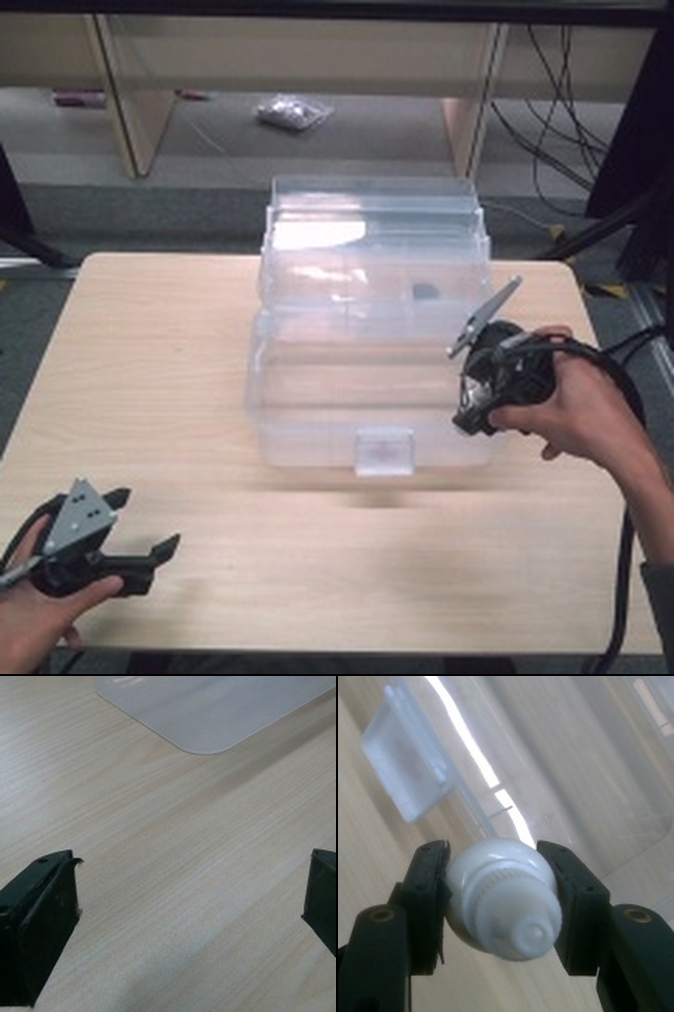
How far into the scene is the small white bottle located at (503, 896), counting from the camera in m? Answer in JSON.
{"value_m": 0.070}
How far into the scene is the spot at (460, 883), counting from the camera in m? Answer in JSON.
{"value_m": 0.079}
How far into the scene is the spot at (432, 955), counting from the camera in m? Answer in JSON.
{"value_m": 0.073}
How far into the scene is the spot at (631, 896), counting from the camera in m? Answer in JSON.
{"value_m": 0.289}
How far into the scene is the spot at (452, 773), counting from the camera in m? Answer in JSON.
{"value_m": 0.163}
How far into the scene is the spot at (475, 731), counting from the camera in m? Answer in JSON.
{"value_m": 0.268}
